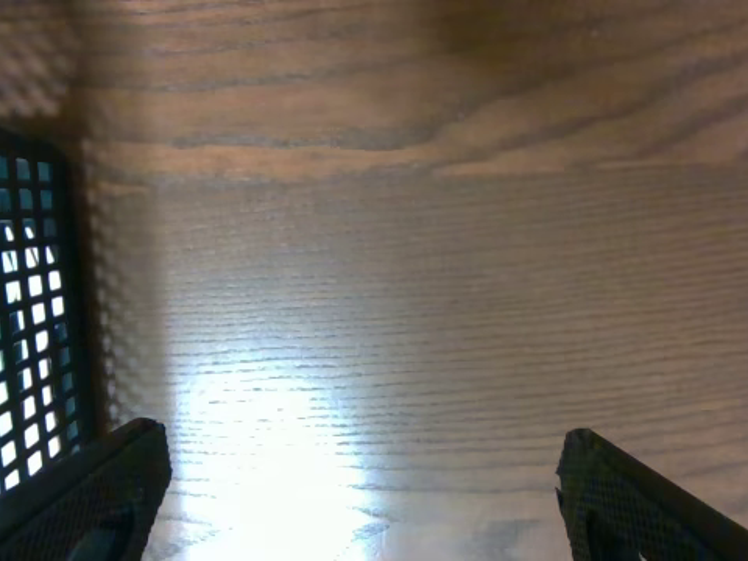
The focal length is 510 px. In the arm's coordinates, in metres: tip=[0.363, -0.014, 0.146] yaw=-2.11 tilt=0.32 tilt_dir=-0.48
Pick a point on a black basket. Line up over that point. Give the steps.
Black basket: at (2, 172)
Going straight down, the gripper lands at: (367, 313)
Offset right in the image ≈ -0.141 m
Offset up in the image ≈ 0.064 m
Image right, in the arm's axes = (cos(yaw), sin(yaw)) = (cos(-2.11), sin(-2.11)) = (-0.513, -0.858)
Image up, in the arm's axes = (-sin(yaw), cos(yaw)) = (0.858, -0.513)
Move = offset right × image right + offset up × image up = -0.141 × (-0.513, -0.858) + 0.064 × (0.858, -0.513) = (0.127, 0.088) m
Goal = tip + move = (0.363, -0.014) + (0.127, 0.088) = (0.490, 0.074) m
Distance to move = √(0.127² + 0.088²) = 0.155 m
Already lined up (within 0.02 m)? 0.155 ≥ 0.02, so no
